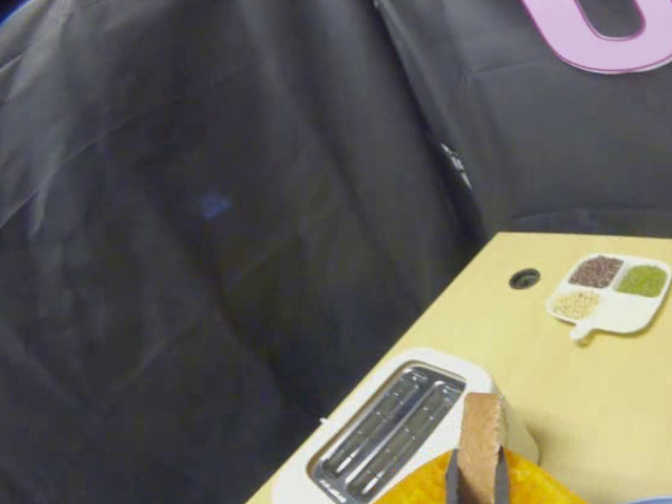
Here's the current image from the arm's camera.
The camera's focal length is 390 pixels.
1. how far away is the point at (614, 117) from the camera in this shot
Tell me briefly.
Estimated at 0.499 metres.
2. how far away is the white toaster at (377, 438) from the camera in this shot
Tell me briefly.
Estimated at 0.266 metres.
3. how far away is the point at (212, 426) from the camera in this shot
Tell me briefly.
Estimated at 0.652 metres.
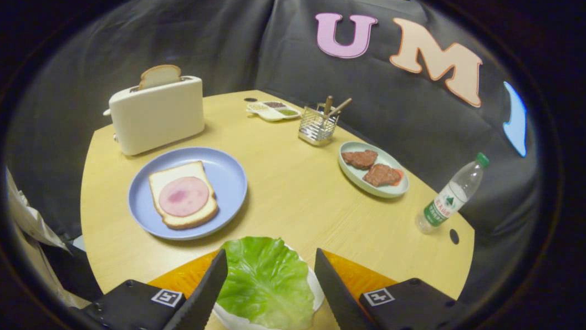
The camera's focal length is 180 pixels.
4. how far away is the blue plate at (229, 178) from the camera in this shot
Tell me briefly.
Estimated at 0.312 metres.
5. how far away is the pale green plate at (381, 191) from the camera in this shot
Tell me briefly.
Estimated at 0.349 metres.
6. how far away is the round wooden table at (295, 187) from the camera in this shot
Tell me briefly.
Estimated at 0.354 metres.
